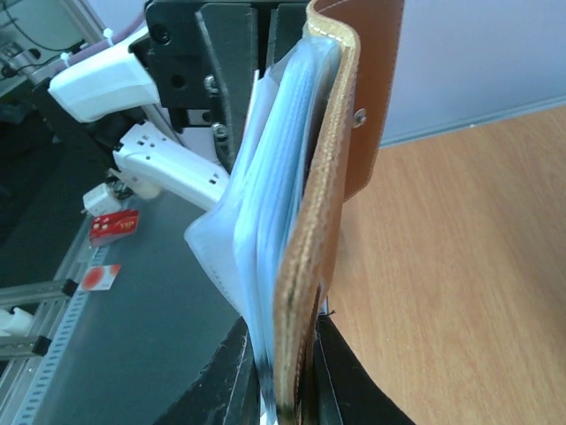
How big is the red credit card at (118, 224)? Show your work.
True size ~ 11.3 cm
Opposite edges: (89, 234), (138, 218)
Size in pixels = sqrt((138 - 89)**2 + (234 - 218)**2) = 52 px
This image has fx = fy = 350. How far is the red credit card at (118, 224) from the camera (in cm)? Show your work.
Depth = focal length * true size / size in pixels = 350 * 11.3 / 52 = 76.1 cm
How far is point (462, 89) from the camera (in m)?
0.636
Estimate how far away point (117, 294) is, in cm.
64.1
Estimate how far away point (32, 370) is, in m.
0.595
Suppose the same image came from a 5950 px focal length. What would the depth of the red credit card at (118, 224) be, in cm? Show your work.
Depth = focal length * true size / size in pixels = 5950 * 11.3 / 52 = 1293.0 cm
